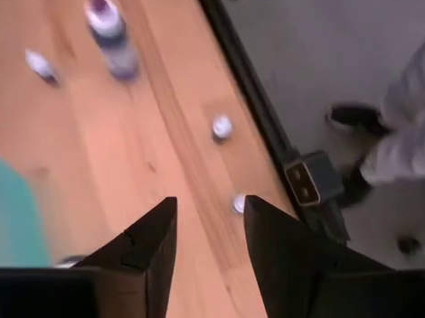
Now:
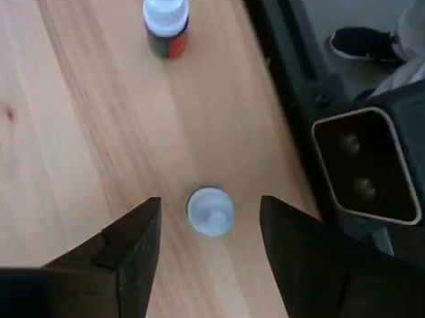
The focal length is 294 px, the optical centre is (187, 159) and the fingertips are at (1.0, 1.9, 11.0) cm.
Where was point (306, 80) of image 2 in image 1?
[283, 150]
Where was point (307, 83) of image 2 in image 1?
[283, 152]
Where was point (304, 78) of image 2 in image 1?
[281, 149]
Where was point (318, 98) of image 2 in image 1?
[288, 158]
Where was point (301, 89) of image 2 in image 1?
[280, 154]
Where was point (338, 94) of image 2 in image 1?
[297, 156]
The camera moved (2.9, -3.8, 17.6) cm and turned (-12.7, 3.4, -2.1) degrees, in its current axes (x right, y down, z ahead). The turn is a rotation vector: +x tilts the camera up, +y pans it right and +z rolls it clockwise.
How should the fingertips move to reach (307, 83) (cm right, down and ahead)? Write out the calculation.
Same point in image 1: (283, 152)
Lens distortion: small
With the camera's turn undone = (283, 152) rotated by (12.7, -3.4, 2.1) degrees = (268, 89)
Disparity in x = 268 - 307 = -39 px
Pixels from centre = 268 - 187 = 81 px
Depth = (focal length * move right - pixels from centre * move ahead) / disparity = (294 * 2.9 - 81 * 17.6) / (-39) = (852.6 - 1425.6) / (-39) = -573 / (-39) = 14.7 cm
Right of the camera = (x - centre x) * depth / focal length = (307 - 187) * 14.7 / 294 = 6.0 cm
Down from the camera = (y - centre y) * depth / focal length = (83 - 159) * 14.7 / 294 = -3.8 cm
Offset = (right, down, depth) - fingertips = (6.0, -3.8, 14.7) - (1.0, 1.9, 11.0) = (5.0, -5.7, 3.7) cm
Between the fingers? no
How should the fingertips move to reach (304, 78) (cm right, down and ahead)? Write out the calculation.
Same point in image 1: (281, 149)
Lens distortion: small
With the camera's turn undone = (281, 149) rotated by (12.7, -3.4, 2.1) degrees = (266, 86)
Disparity in x = 266 - 304 = -38 px
Pixels from centre = 266 - 187 = 79 px
Depth = (focal length * move right - pixels from centre * move ahead) / disparity = (294 * 2.9 - 79 * 17.6) / (-38) = (852.6 - 1390.4) / (-38) = -537.8 / (-38) = 14.2 cm
Right of the camera = (x - centre x) * depth / focal length = (304 - 187) * 14.2 / 294 = 5.7 cm
Down from the camera = (y - centre y) * depth / focal length = (78 - 159) * 14.2 / 294 = -3.9 cm
Offset = (right, down, depth) - fingertips = (5.7, -3.9, 14.2) - (1.0, 1.9, 11.0) = (4.7, -5.8, 3.2) cm
Between the fingers? no
